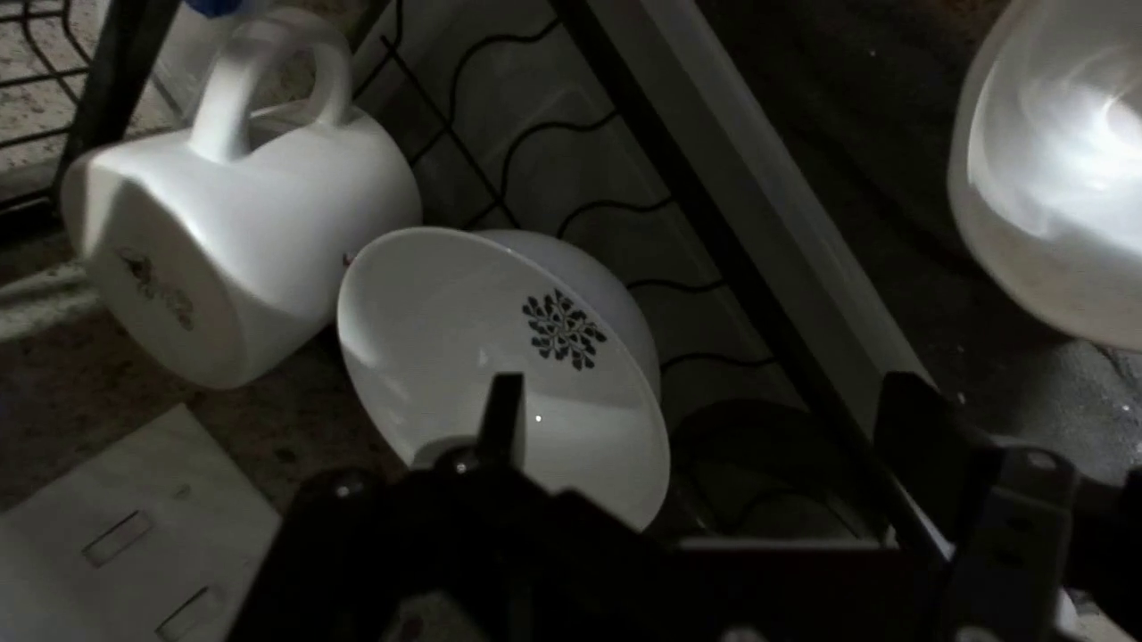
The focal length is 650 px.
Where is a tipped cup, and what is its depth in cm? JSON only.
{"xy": [294, 214], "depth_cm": 23.6}
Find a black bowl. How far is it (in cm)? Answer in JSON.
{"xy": [745, 432], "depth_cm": 27.7}
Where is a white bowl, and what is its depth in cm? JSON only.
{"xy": [464, 339], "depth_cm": 29.4}
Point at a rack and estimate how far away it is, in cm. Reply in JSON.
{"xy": [660, 152], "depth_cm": 21.0}
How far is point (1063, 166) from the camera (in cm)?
21.8
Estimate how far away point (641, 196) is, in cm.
24.6
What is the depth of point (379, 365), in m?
0.28
